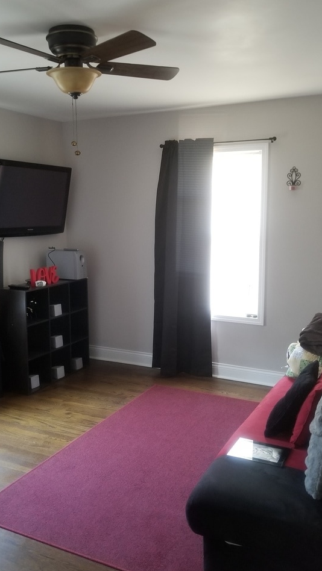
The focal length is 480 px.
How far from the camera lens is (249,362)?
4489mm

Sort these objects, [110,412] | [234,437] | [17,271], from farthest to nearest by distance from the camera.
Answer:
[17,271] → [110,412] → [234,437]

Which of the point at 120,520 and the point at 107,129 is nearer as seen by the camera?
the point at 120,520

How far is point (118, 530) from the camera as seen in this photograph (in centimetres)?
239

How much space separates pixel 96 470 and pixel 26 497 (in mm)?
461

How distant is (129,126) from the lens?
15.6ft

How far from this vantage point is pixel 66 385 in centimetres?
446

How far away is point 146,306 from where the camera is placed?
16.1ft

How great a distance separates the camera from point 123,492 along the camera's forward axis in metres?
2.72

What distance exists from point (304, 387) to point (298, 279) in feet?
6.47

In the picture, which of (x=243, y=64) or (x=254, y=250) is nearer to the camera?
(x=243, y=64)

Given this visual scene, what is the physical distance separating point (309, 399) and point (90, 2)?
2.12 metres

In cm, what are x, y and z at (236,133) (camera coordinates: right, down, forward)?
(68, -136, 430)

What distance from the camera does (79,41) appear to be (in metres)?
2.50

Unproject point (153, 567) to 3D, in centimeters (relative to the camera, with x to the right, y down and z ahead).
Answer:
(-3, 128, 214)

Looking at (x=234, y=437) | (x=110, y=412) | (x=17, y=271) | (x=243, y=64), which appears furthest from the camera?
(x=17, y=271)

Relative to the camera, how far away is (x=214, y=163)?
14.7 ft

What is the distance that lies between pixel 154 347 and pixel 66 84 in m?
2.98

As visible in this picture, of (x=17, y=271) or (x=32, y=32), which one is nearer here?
(x=32, y=32)

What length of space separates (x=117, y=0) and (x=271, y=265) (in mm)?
2658

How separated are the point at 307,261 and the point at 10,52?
2.77m

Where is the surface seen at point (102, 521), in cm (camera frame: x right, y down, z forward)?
(-30, 123, 245)

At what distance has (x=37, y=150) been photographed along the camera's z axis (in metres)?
4.81
